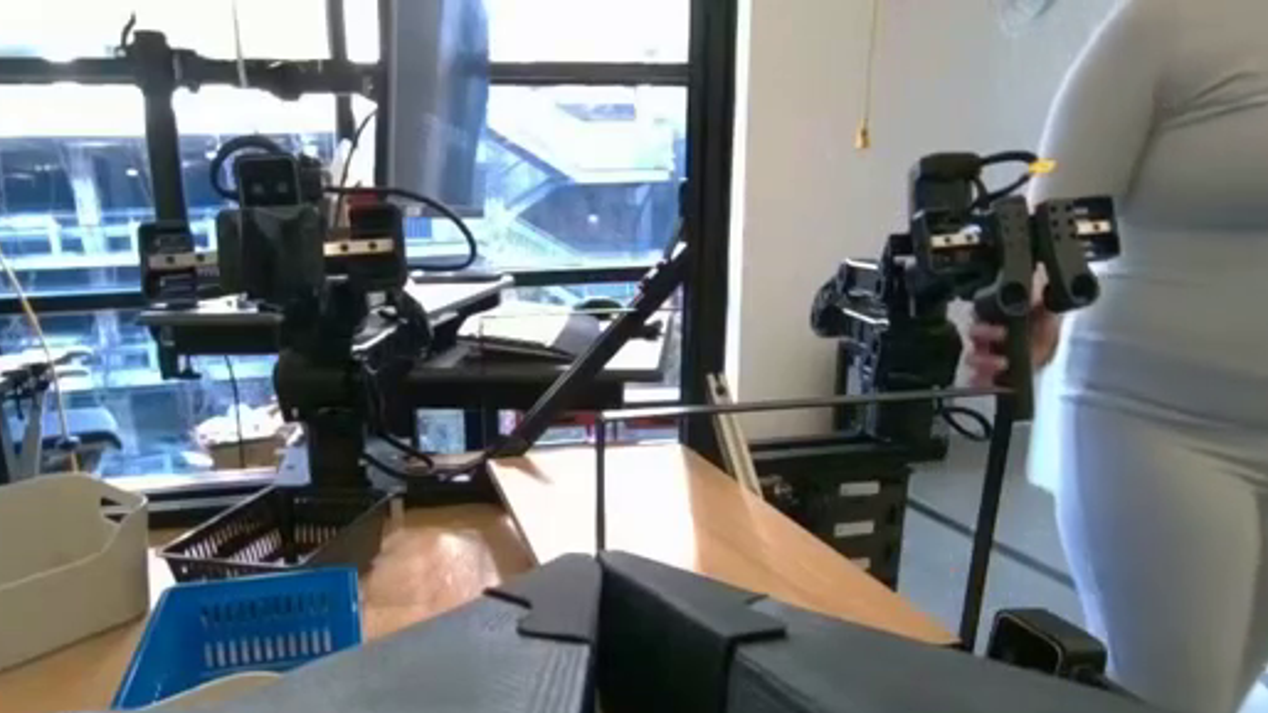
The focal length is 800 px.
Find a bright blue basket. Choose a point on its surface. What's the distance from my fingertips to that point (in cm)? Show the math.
Where the fingertips would meet: pixel (597, 593), depth ≈ 11.0 cm
Bright blue basket: pixel (255, 625), depth ≈ 51.9 cm
Forward = object depth - fingertip depth = 51.9 - 11.0 = 40.9 cm
Right of the fingertips ≈ -18.4 cm
Down from the fingertips ≈ 9.3 cm
Straight-line distance = √(forward² + right² + down²) = √(40.9² + (-18.4)² + 9.3²) = 45.8 cm
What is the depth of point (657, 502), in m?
0.700
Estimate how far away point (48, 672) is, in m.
0.508
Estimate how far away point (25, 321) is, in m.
3.054
